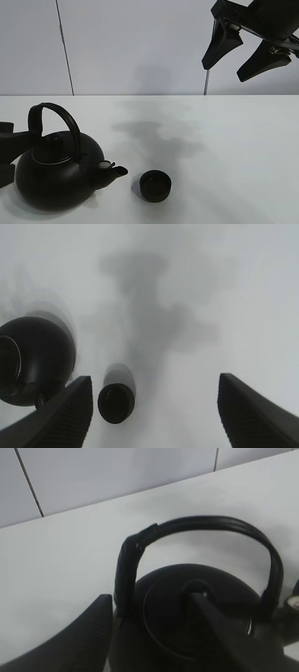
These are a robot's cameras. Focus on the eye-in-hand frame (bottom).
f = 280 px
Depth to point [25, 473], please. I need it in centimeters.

49.1cm

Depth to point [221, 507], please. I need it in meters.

0.580m

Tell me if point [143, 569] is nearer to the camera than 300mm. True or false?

False

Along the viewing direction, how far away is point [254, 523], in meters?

0.532m

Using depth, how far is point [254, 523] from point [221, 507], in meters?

0.079m

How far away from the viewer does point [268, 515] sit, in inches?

21.7in

